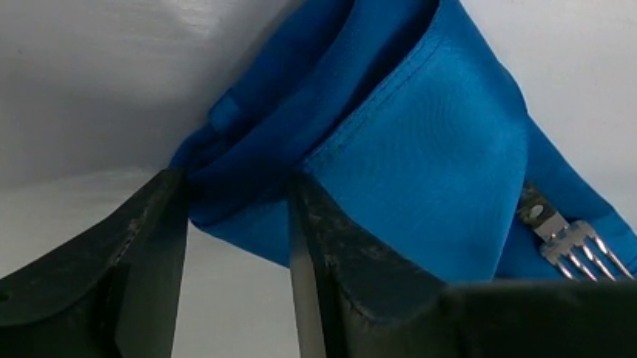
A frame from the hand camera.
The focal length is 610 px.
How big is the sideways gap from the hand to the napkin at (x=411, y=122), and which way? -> 4.5 centimeters to the right.
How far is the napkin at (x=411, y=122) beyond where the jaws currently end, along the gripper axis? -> 1.5 centimeters.
